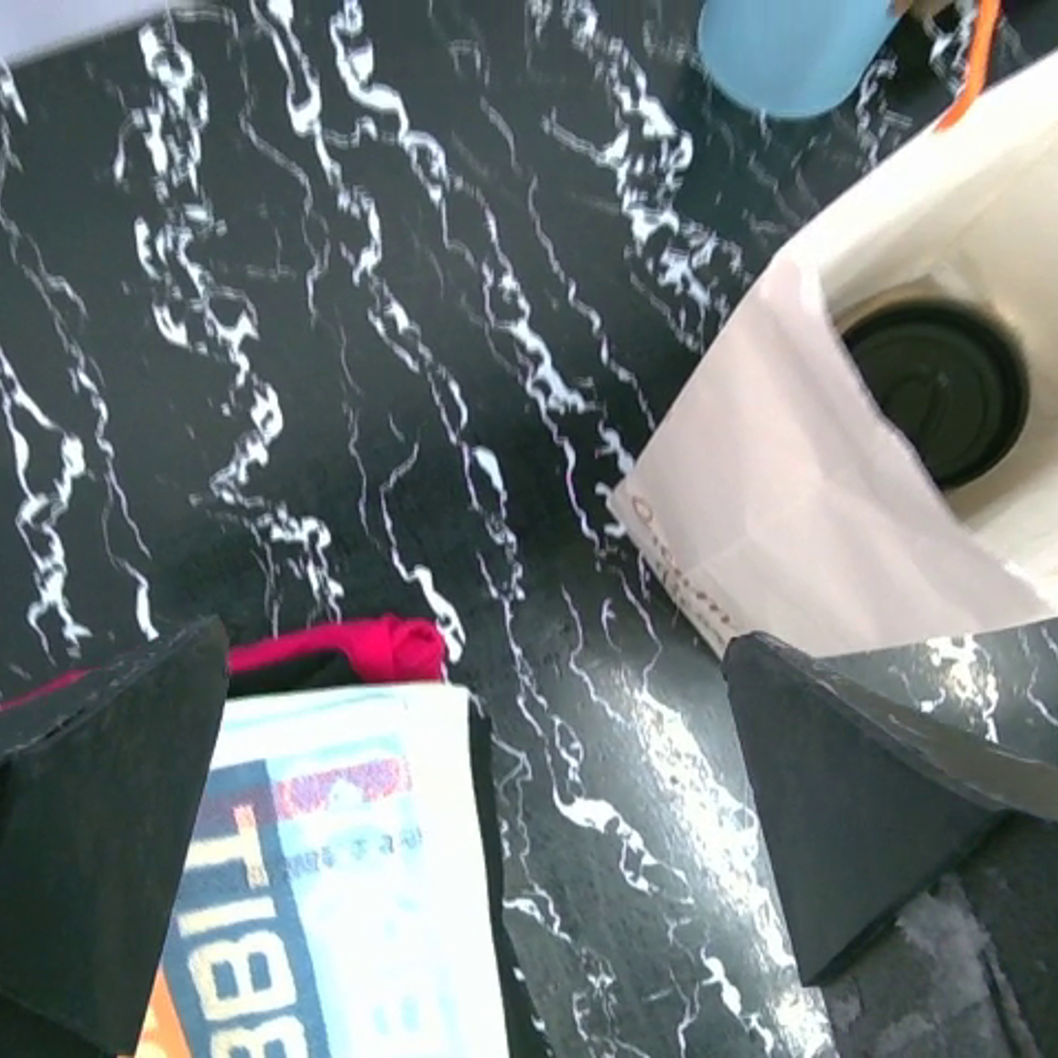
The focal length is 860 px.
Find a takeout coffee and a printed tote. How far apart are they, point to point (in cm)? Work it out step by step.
Takeout coffee: at (929, 393), depth ≈ 37.7 cm
Printed tote: at (336, 882), depth ≈ 37.3 cm
Gap in the image plane ≈ 33.8 cm
Depth gap = 37.7 - 37.3 = 0.4 cm
Total distance = √(gap in the image plane² + depth gap²) = √(33.8² + 0.4²) = 33.8 cm
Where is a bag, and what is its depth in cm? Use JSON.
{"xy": [821, 530], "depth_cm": 27.0}
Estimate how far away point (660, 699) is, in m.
0.45
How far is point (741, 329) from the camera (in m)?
0.24
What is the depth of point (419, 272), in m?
0.49
